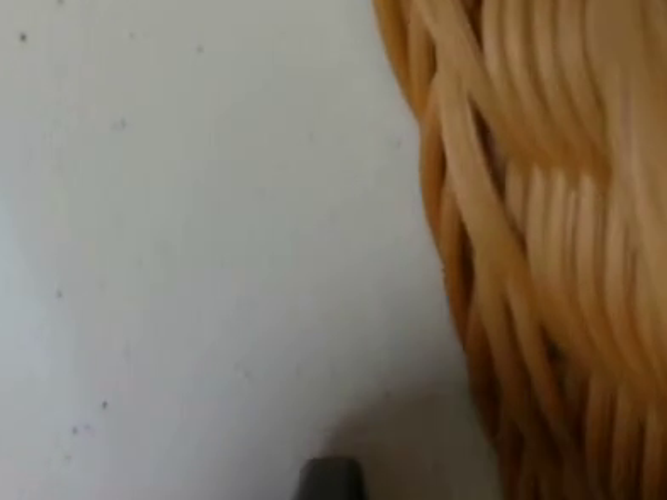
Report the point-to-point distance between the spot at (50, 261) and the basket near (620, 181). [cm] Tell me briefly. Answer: About 6.0 cm, straight-line.
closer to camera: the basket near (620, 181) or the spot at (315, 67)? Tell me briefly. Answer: It looks like the basket near (620, 181) is nearer.
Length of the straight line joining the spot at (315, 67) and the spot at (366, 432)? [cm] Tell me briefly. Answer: Around 4.3 cm, point to point.
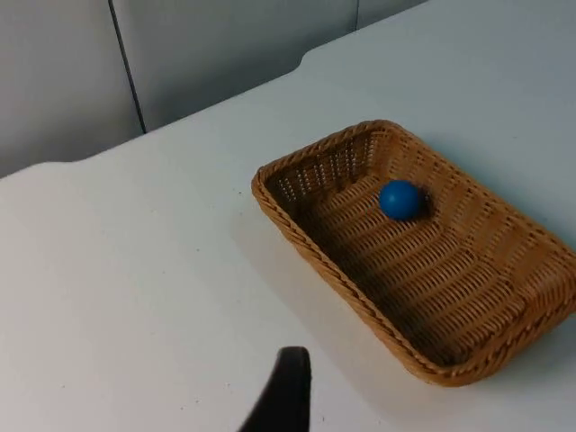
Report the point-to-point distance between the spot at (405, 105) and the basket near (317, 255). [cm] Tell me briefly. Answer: About 34.0 cm, straight-line.
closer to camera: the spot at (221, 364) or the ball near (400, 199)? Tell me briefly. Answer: It looks like the spot at (221, 364) is nearer.
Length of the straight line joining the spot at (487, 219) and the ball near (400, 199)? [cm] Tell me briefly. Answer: Around 8.9 cm, point to point.
